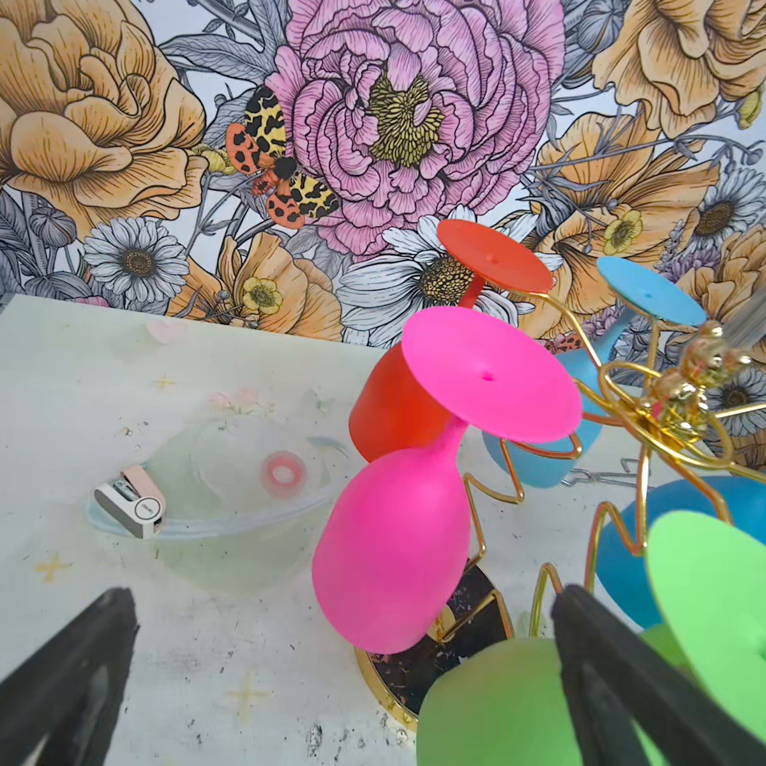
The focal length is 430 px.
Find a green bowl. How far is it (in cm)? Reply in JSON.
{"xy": [493, 702], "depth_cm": 18.3}
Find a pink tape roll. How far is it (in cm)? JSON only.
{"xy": [280, 473], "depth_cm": 47.7}
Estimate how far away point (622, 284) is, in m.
0.292
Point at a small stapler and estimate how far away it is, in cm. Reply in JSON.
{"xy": [133, 507], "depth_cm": 38.0}
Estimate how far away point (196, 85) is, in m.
0.463
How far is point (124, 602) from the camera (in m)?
0.090
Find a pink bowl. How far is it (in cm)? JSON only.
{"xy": [390, 552], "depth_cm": 21.0}
